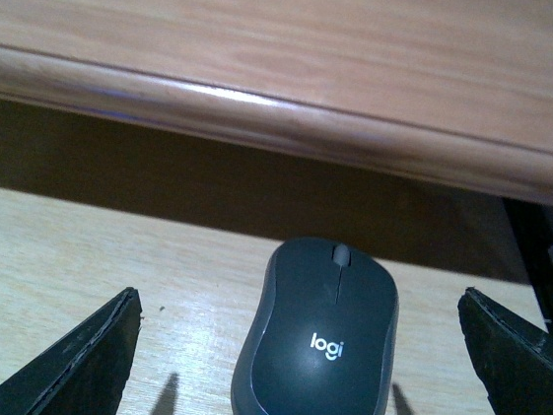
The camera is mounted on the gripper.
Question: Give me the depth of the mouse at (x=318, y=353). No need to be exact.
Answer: About 5 inches.

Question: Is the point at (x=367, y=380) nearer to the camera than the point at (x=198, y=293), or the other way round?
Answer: The closer one is the point at (x=367, y=380).

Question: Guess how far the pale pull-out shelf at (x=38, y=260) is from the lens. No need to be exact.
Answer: 7 inches from the camera.

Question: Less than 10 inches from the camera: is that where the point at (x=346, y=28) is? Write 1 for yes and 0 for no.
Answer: 1

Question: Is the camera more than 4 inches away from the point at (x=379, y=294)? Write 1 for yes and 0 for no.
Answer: 1

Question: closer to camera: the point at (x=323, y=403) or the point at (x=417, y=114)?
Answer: I'd say the point at (x=323, y=403).

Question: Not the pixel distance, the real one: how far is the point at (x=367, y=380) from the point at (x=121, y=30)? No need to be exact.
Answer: It's about 6 inches.

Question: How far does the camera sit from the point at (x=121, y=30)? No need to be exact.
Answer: 6 inches, roughly.

